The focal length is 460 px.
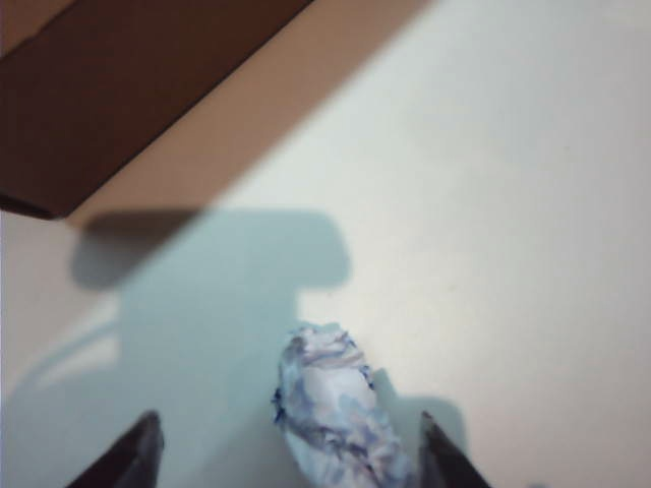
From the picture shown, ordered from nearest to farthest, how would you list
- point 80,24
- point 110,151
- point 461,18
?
point 80,24
point 110,151
point 461,18

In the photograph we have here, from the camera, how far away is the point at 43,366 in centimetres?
14.2

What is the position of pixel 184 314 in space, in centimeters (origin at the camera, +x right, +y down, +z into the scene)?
(-4.6, 2.2, 14.4)

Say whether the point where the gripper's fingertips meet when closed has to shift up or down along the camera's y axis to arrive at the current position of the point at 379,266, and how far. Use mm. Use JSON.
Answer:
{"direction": "up", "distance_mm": 31}

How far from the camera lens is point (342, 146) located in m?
0.151

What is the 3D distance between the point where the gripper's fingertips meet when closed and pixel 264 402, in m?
0.048

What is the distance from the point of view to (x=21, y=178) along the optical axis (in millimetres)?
117

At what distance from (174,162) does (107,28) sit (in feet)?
0.174

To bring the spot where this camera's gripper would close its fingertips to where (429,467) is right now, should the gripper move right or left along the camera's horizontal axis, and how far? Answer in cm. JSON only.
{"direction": "right", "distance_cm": 2.7}

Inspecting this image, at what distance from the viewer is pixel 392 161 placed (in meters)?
0.150

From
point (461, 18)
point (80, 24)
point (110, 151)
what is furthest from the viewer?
point (461, 18)

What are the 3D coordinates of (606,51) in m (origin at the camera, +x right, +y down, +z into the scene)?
(0.092, -0.065, 0.156)

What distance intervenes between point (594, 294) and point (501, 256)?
31 mm

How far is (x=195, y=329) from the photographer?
0.143m

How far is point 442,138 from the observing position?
0.497 feet

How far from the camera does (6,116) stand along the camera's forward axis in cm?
9.9

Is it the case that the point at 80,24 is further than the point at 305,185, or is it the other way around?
the point at 305,185

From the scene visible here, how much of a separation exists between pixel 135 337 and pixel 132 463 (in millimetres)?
68

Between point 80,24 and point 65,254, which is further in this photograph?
point 65,254

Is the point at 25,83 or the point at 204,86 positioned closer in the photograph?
the point at 25,83

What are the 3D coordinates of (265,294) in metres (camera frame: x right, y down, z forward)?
(-0.021, 0.015, 0.145)

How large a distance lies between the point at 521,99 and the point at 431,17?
4.1 cm

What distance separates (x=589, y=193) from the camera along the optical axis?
0.491ft

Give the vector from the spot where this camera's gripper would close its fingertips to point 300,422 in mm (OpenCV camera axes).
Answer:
(1, 8, 24)

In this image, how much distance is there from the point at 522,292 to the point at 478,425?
43 mm

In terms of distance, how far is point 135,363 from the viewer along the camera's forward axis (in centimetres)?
14.2

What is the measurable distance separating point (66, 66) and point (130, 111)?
0.093 feet
